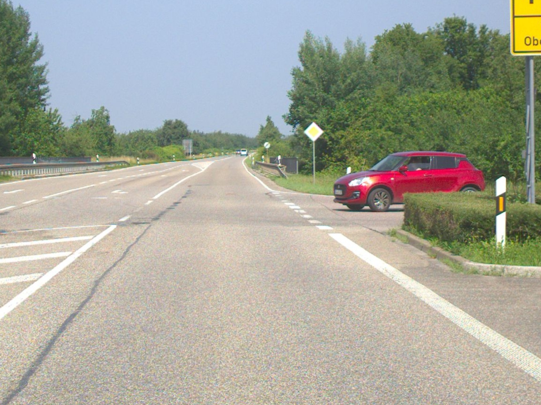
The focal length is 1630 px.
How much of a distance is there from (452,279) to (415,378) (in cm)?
839

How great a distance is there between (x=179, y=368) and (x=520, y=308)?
5.42 metres

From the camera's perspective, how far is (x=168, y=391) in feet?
33.5

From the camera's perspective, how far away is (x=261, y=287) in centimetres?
1794

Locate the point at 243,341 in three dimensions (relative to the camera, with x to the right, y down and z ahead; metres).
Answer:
(-0.22, 1.10, 12.95)

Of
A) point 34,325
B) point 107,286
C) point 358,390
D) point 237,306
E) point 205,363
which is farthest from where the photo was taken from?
point 107,286

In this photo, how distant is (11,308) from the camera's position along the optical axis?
1539 centimetres

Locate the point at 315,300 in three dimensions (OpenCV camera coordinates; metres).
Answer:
(0.45, 0.98, 16.44)

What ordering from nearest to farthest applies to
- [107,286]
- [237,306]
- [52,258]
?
1. [237,306]
2. [107,286]
3. [52,258]

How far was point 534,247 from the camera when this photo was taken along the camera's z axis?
2082 cm

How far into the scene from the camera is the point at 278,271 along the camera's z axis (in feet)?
67.0

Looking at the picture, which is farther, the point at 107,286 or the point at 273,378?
the point at 107,286

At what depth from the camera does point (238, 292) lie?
17.3m

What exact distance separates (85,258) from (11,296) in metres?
5.91

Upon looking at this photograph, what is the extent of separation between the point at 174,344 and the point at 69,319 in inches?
87.1

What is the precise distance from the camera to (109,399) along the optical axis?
10001 mm

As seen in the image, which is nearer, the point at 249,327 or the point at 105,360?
the point at 105,360

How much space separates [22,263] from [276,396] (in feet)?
39.3

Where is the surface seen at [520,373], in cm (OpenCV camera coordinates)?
(171, 116, 1124)

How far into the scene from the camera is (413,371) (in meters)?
11.2

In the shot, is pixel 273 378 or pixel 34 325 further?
pixel 34 325

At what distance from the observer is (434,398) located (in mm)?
10158

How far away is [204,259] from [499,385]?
39.4ft
